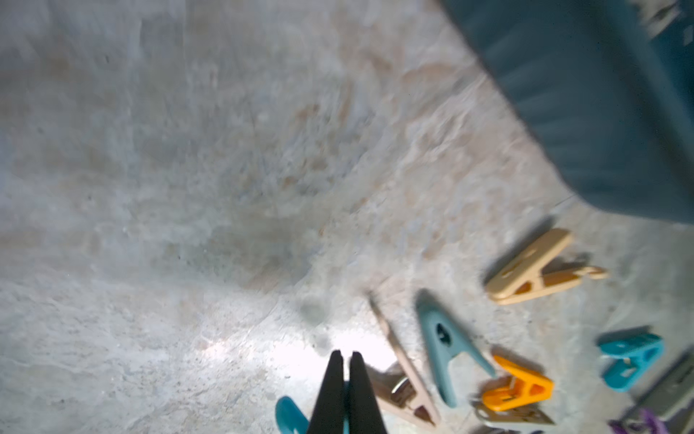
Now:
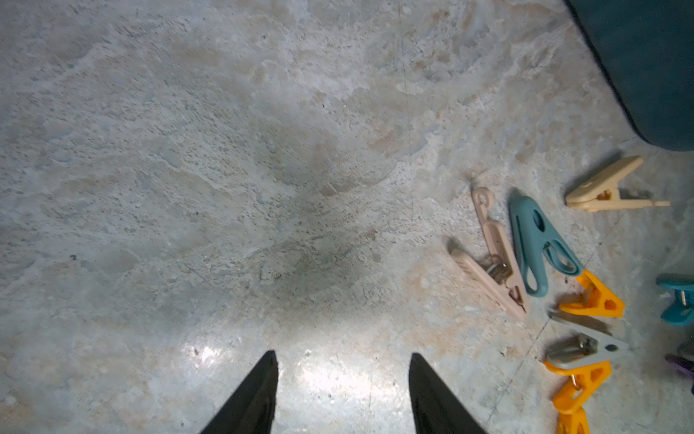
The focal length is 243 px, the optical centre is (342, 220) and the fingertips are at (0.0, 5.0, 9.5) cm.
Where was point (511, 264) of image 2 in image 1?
[414, 384]
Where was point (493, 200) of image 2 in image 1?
[398, 308]
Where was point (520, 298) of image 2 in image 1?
[427, 415]
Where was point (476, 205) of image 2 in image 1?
[379, 319]
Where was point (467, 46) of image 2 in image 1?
[347, 141]
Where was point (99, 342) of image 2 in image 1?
out of view
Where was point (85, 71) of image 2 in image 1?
out of view
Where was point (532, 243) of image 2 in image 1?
[438, 358]
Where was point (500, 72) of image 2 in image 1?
[394, 162]
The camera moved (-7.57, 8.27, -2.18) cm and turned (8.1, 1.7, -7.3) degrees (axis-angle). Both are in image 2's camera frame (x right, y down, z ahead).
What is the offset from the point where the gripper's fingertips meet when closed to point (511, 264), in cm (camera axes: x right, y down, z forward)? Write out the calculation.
Same point in image 1: (414, 384)
Lens distortion: small
Corrected for the turn = (414, 384) rotated by (-8.1, -1.7, 7.3) degrees = (388, 447)
Shift in y = 447 − 264 = 183 px
Pixels from centre = 447 − 220 = 227 px
Depth = (focal length × move down − pixels from centre × move ahead) ÷ shift = (243 × 8.27 − 227 × (-2.18)) ÷ 183 = (2009.61 − (-494.86)) ÷ 183 = 2504.47 ÷ 183 = 13.7 cm
Right of the camera ≈ 9.5 cm
Down from the camera ≈ 2.3 cm
From the fingertips = (right, down, depth) − fingertips = (9.5, 2.3, 13.7) − (0.0, 5.0, 9.5) = (9.5, -2.7, 4.2) cm
Between the fingers? no
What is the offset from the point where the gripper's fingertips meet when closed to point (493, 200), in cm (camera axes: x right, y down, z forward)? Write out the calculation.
Same point in image 1: (398, 308)
Lens distortion: small
Corrected for the turn = (398, 308) rotated by (-8.1, -1.7, 7.3) degrees = (379, 355)
Shift in y = 355 − 200 = 155 px
Pixels from centre = 355 − 220 = 135 px
Depth = (focal length × move down − pixels from centre × move ahead) ÷ shift = (243 × 8.27 − 135 × (-2.18)) ÷ 155 = (2009.61 − (-294.3)) ÷ 155 = 2303.91 ÷ 155 = 14.9 cm
Right of the camera = (x − centre x) × depth ÷ focal length = (493 − 342) × 14.9 ÷ 243 = 9.3 cm
Down from the camera = (y − centre y) × depth ÷ focal length = (200 − 220) × 14.9 ÷ 243 = -1.2 cm
From the fingertips = (right, down, depth) − fingertips = (9.3, -1.2, 14.9) − (0.0, 5.0, 9.5) = (9.3, -6.2, 5.4) cm
Between the fingers? no
